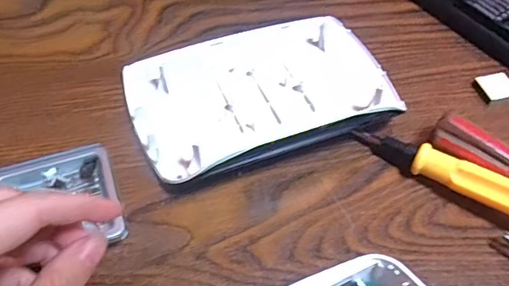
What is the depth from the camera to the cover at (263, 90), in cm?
32.6
